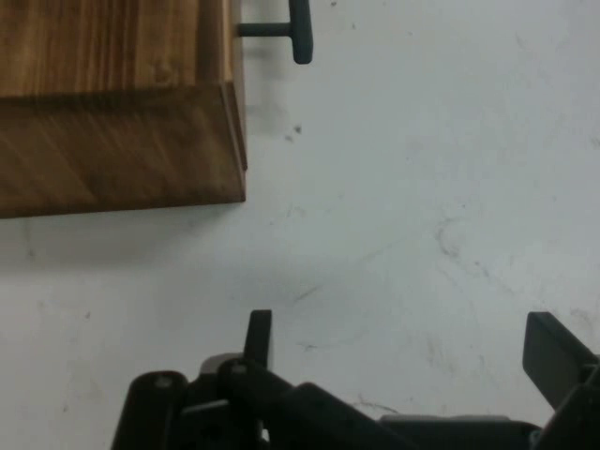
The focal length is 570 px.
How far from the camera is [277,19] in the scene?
53.1 centimetres

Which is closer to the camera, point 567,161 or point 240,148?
point 240,148

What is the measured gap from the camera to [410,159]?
1.511ft

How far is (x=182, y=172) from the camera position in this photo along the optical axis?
40.0cm

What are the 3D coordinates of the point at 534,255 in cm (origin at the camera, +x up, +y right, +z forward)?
(-2.3, 17.3, 42.3)

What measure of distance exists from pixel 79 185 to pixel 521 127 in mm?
351

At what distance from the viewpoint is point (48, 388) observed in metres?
0.388

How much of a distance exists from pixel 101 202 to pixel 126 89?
0.435 feet

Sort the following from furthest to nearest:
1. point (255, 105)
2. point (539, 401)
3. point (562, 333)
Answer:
point (255, 105)
point (539, 401)
point (562, 333)

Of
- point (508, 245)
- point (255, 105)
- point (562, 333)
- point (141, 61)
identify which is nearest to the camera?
point (562, 333)

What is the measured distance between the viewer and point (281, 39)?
0.520 metres

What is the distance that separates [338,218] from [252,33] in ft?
0.517

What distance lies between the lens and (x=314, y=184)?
1.485ft

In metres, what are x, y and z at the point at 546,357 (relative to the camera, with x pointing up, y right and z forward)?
(-0.037, 0.067, 0.157)

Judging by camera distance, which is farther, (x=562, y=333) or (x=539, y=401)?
(x=539, y=401)

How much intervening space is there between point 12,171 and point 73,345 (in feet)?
0.415

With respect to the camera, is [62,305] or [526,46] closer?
[62,305]

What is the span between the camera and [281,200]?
1.465ft

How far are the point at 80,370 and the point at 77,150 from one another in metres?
0.150

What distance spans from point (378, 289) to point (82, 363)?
213 millimetres

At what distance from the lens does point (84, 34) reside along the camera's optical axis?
0.340m

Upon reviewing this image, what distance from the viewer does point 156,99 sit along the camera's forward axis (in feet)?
1.089

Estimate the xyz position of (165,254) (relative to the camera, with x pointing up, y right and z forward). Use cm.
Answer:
(-2.3, -10.2, 42.8)
